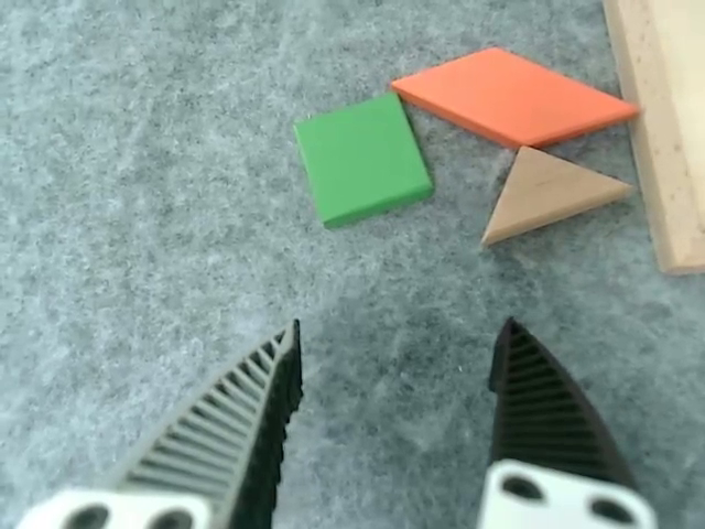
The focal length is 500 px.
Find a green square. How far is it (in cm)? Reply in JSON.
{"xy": [364, 158], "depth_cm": 14.4}
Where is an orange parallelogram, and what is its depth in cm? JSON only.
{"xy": [512, 96], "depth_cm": 14.7}
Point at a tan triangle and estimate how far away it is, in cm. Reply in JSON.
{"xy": [551, 194], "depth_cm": 13.8}
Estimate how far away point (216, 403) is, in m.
0.097
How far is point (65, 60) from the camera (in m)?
0.166
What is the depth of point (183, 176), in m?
0.153
